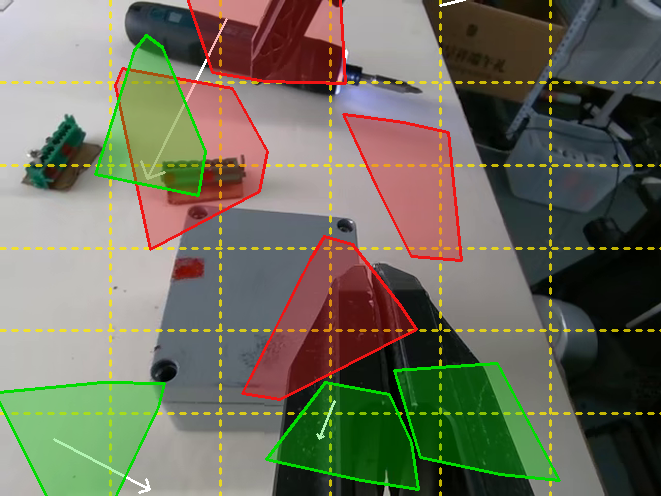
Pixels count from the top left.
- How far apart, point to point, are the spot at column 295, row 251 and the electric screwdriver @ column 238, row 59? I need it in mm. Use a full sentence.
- Going straight from the spot at column 295, row 251 to the electric screwdriver @ column 238, row 59 covers 211 mm.
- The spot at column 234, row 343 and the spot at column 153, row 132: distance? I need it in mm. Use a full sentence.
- Measured point to point, the spot at column 234, row 343 and the spot at column 153, row 132 are 198 mm apart.
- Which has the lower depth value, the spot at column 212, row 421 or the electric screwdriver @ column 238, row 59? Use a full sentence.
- Of the two, the spot at column 212, row 421 and the electric screwdriver @ column 238, row 59, the one nearest the camera is the spot at column 212, row 421.
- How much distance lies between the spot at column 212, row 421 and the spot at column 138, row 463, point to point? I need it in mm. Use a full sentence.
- The distance of the spot at column 212, row 421 from the spot at column 138, row 463 is about 35 mm.
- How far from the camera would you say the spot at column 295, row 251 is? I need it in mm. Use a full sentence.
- The distance between the lens and the spot at column 295, row 251 is 162 mm.
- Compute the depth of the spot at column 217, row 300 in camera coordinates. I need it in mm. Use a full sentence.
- The camera sees the spot at column 217, row 300 at a depth of 145 mm.
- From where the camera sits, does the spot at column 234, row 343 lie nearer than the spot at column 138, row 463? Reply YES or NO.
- YES
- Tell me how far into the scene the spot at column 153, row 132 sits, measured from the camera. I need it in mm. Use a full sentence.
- The range from the camera to the spot at column 153, row 132 is 275 mm.
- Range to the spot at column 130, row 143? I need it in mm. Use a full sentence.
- From the lens, the spot at column 130, row 143 is about 266 mm away.
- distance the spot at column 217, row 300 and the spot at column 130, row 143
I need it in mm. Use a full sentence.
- The spot at column 217, row 300 and the spot at column 130, row 143 are 175 mm apart.
